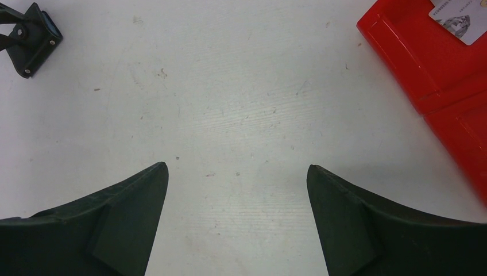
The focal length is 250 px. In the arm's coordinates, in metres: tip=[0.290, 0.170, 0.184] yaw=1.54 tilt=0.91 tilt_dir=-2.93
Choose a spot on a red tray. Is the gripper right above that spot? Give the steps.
Red tray: at (437, 65)
Spot straight below the gripper: (279, 151)
Error right in the picture: about 0.172 m
Error up in the picture: about 0.097 m
Picture right, in the arm's axes = (cos(yaw), sin(yaw)) = (cos(1.54), sin(1.54)) = (0.031, 1.000)
Picture up, in the arm's axes = (-sin(yaw), cos(yaw)) = (-1.000, 0.031)
Move = error right * picture right + error up * picture up = 0.172 * (0.031, 1.000) + 0.097 * (-1.000, 0.031) = (-0.092, 0.175) m
Goal = tip + move = (0.290, 0.170) + (-0.092, 0.175) = (0.198, 0.345) m
Distance to move = sqrt((-0.092)^2 + 0.175^2) = 0.198 m
Lined up (within 0.02 m)? 0.198 >= 0.02, so no
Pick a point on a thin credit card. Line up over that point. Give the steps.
Thin credit card: at (460, 14)
Spot straight below the gripper: (279, 151)
Error right in the picture: about 0.192 m
Error up in the picture: about 0.149 m
Picture right, in the arm's axes = (cos(yaw), sin(yaw)) = (cos(1.54), sin(1.54)) = (0.031, 1.000)
Picture up, in the arm's axes = (-sin(yaw), cos(yaw)) = (-1.000, 0.031)
Move = error right * picture right + error up * picture up = 0.192 * (0.031, 1.000) + 0.149 * (-1.000, 0.031) = (-0.143, 0.197) m
Goal = tip + move = (0.290, 0.170) + (-0.143, 0.197) = (0.147, 0.367) m
Distance to move = sqrt((-0.143)^2 + 0.197^2) = 0.243 m
Lined up to begin with (within 0.02 m)? 0.243 >= 0.02, so no
